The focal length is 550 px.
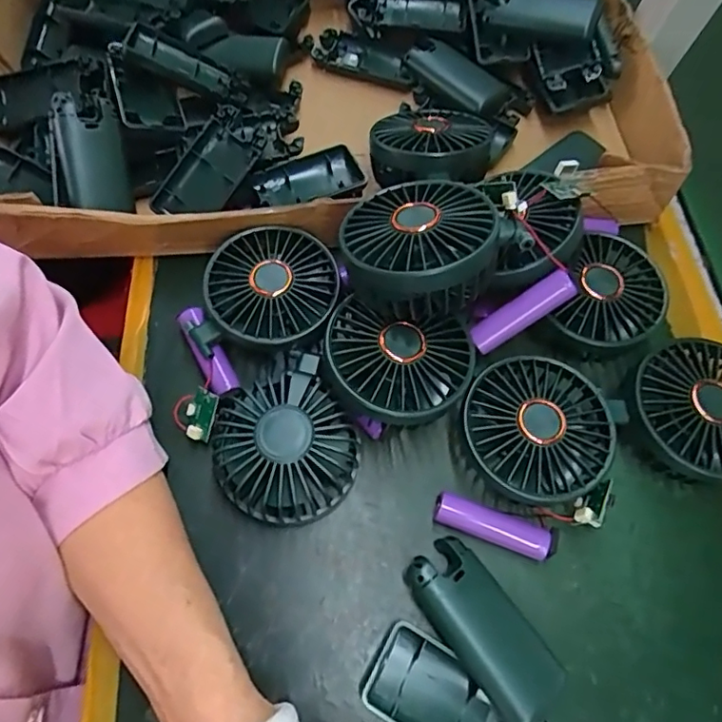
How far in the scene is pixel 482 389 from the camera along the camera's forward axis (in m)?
0.34

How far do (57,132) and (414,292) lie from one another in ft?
0.90

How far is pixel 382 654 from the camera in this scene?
31.1 cm

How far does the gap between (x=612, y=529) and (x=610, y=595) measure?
0.04 m

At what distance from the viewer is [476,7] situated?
1.533ft

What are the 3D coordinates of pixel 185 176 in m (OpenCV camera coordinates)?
(-0.127, -0.133, 0.387)

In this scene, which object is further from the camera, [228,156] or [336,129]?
[336,129]

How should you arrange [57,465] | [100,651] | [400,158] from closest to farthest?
[57,465] → [100,651] → [400,158]

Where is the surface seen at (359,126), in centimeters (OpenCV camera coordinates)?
(-0.2, -21.6, 49.7)

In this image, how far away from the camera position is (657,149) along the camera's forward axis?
424mm

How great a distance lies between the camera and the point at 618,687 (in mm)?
317

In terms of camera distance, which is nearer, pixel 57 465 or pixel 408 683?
pixel 57 465

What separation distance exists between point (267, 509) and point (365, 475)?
6.5 centimetres

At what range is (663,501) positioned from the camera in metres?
0.35

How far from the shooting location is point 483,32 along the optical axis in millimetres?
460

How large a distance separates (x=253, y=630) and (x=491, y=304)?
0.780 feet

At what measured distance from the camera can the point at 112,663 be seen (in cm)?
30.4

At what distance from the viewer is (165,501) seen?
0.30 metres

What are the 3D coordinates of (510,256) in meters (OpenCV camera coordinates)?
(0.088, -0.062, 0.325)

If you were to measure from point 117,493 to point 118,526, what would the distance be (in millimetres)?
17

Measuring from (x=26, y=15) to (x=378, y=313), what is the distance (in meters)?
0.42

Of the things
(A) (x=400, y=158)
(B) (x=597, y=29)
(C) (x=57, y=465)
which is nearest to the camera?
(C) (x=57, y=465)

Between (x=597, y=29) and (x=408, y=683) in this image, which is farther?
(x=597, y=29)
